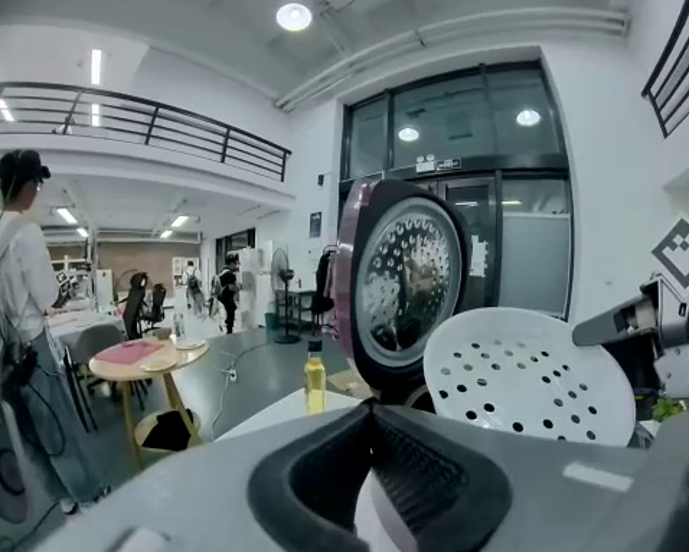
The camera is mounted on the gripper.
- Camera distance of point 206,431, in m?
- Around 1.16 meters
- Which is the closer of the two, point 418,159 or point 336,176?
- Point 418,159
- how far between point 407,104 and point 561,312
Use m.
- Around 3.93 meters
- Camera distance of point 255,214, in m?
- Around 4.78 meters
- So how far away from us is point 561,312 in this picture, in m?
- Around 1.86 meters
